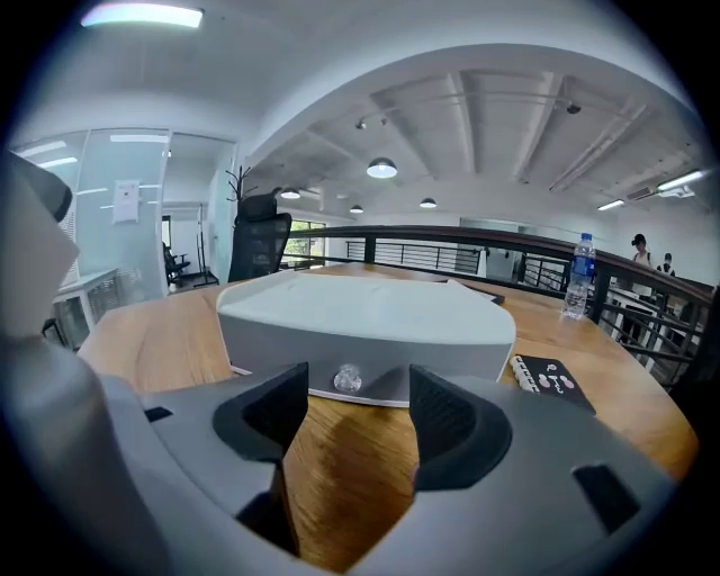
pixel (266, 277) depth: 18.5 centimeters
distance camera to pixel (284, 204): 489.2 centimeters
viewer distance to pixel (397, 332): 10.6 centimeters
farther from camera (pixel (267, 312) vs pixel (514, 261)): pixel (514, 261)
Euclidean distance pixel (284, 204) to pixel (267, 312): 595.1 centimeters
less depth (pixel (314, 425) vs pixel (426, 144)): pixel (314, 425)
